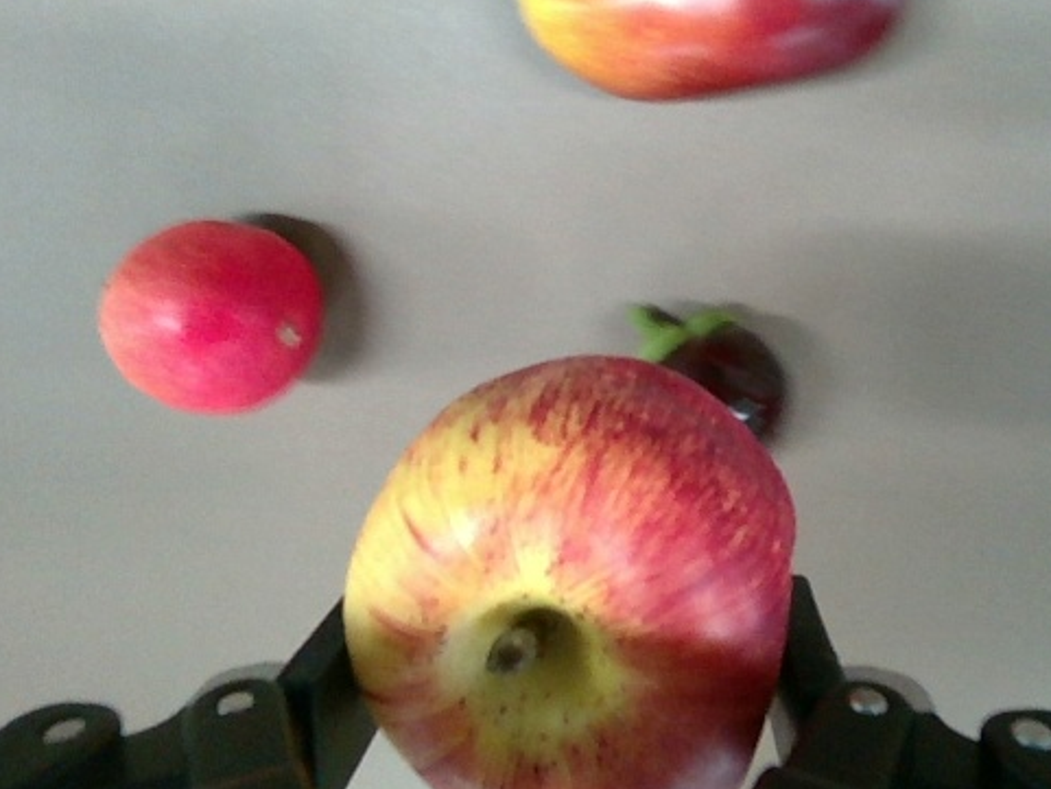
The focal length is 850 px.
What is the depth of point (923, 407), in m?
0.332
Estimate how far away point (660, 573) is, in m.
0.118
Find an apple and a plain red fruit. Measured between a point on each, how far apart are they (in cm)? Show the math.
Apple: at (569, 591), depth ≈ 11.9 cm
Plain red fruit: at (215, 307), depth ≈ 30.3 cm
Gap in the image plane ≈ 14.7 cm
Depth gap = 30.3 - 11.9 = 18.4 cm
Straight-line distance = sqrt(gap in the image plane^2 + depth gap^2) = sqrt(14.7^2 + 18.4^2) = 23.6 cm
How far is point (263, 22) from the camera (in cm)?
33.0
